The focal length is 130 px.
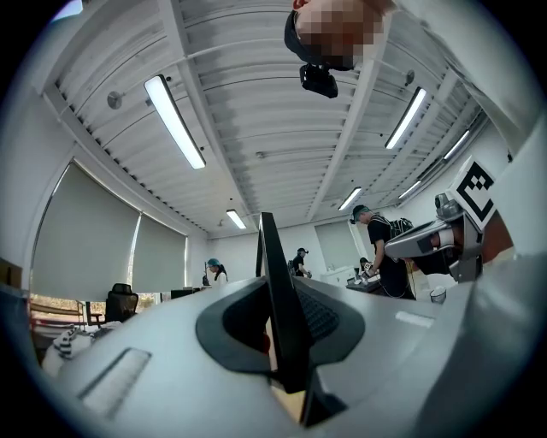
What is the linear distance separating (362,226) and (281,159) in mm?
4461

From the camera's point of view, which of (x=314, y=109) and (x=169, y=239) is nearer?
(x=314, y=109)

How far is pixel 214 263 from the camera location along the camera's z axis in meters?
1.928

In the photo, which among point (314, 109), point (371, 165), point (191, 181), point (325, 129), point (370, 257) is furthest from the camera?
point (370, 257)

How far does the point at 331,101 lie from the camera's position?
3.992ft

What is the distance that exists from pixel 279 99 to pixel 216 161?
1.230m

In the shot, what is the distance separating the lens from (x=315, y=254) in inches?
166.07

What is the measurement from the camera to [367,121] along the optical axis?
1.479m

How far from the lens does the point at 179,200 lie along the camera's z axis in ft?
7.923

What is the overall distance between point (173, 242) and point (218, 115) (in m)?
3.164

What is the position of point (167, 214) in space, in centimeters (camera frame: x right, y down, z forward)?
(-246.5, -4.7, 244.5)

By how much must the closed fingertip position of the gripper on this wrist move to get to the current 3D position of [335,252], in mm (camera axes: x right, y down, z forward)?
(2115, 1231, 4105)

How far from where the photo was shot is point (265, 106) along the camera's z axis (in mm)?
1225

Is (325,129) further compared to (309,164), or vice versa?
(309,164)

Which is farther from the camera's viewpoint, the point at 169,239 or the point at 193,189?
the point at 169,239

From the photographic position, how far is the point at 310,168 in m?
2.308

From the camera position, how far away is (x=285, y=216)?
13.315ft

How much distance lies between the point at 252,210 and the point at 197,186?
151.9 cm

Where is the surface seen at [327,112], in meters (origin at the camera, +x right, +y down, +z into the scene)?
(0.692, -1.369, 1.359)

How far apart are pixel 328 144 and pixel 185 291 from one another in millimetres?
3168

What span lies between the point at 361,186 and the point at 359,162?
1.108 metres

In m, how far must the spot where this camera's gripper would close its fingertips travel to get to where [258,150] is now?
1.989

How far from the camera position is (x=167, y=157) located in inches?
58.79

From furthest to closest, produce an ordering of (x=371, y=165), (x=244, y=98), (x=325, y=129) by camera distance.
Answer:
(x=371, y=165)
(x=325, y=129)
(x=244, y=98)

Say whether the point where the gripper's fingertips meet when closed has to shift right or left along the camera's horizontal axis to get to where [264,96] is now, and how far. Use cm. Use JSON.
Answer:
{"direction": "left", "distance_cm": 12.4}

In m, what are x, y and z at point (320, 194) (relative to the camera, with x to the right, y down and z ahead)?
(1.108, -0.527, 3.002)

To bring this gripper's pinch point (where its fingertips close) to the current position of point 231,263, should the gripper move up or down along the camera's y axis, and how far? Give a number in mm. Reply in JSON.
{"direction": "down", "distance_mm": 1531}
